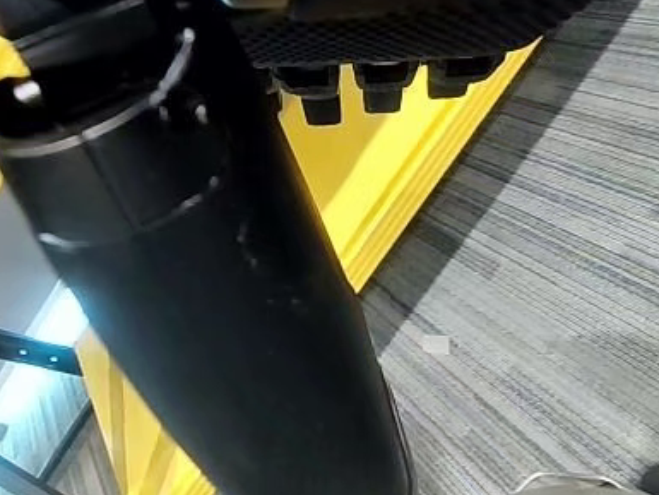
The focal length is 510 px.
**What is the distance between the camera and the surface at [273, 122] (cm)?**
Roughly 6.5 centimetres

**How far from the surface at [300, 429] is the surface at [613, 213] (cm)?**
Roughly 66.2 centimetres

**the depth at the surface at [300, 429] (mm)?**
Roughly 77 millimetres

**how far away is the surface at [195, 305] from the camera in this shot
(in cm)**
Roughly 6.4 centimetres

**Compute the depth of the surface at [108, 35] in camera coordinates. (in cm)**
Roughly 5.3 centimetres

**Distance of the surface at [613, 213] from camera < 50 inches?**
Yes

